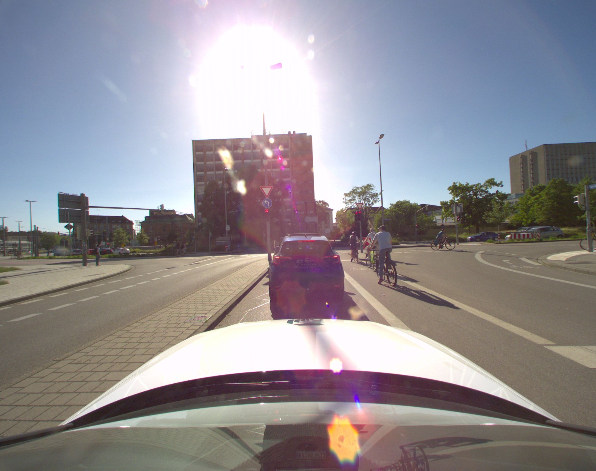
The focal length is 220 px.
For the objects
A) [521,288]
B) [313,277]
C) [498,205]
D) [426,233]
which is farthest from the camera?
[426,233]

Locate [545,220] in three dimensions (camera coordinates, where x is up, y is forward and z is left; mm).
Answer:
(2866, 47010, -51244)

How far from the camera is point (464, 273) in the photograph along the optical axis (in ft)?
27.5

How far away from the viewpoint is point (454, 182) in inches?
1802

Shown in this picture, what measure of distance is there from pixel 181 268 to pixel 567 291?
50.2 ft

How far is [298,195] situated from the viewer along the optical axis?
262ft

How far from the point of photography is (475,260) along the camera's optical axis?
37.9ft

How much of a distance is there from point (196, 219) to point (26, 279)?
71230 mm

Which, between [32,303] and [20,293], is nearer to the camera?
[32,303]

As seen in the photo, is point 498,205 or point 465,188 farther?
point 465,188

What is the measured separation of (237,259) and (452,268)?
1304 cm

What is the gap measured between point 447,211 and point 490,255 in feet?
133

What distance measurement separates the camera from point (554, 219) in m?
46.0

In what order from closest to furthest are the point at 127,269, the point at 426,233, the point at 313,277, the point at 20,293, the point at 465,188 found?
the point at 313,277 < the point at 20,293 < the point at 127,269 < the point at 465,188 < the point at 426,233

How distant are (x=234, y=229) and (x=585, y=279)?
171ft

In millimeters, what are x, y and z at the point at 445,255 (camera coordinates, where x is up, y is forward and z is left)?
(-1314, 13911, -8951)

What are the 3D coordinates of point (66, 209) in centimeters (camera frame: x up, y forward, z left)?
(201, 1852, 1961)

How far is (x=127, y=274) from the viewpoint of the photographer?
1193cm

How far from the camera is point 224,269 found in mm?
10884

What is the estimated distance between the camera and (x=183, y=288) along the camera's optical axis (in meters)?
6.94

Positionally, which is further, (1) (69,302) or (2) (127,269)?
(2) (127,269)

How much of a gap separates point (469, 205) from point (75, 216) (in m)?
58.3

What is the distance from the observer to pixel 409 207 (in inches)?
1641
